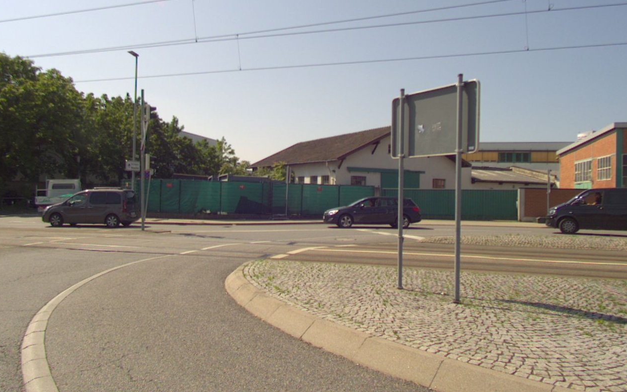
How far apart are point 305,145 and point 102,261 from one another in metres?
49.6

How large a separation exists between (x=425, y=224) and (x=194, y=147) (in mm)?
53095

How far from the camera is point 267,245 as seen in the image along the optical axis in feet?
51.6

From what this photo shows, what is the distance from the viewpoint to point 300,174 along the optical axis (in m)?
46.6

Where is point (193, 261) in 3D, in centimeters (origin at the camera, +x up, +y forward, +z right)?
(-151, 1162, -286)

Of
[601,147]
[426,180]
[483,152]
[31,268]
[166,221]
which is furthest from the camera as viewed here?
[426,180]

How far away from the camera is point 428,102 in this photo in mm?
6821

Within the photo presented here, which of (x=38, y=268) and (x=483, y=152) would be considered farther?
(x=38, y=268)

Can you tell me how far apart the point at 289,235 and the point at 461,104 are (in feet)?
47.9

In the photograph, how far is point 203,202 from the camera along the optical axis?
2744 cm

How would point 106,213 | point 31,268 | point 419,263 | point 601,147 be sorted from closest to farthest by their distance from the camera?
point 31,268 < point 419,263 < point 106,213 < point 601,147

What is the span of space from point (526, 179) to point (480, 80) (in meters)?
57.2

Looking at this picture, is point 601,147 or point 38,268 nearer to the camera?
point 38,268

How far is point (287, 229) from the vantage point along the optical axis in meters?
24.9

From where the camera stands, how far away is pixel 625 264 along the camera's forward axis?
43.0 feet

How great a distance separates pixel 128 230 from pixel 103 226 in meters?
1.19

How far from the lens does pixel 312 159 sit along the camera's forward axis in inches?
1808

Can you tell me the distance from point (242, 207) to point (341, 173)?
14175mm

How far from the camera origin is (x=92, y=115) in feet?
138

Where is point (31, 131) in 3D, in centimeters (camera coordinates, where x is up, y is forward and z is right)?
(462, 3490, -2083)

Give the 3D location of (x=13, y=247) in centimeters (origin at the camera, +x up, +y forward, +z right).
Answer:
(-147, 1373, -868)

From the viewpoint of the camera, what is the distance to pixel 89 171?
145ft

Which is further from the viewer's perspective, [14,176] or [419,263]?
[14,176]
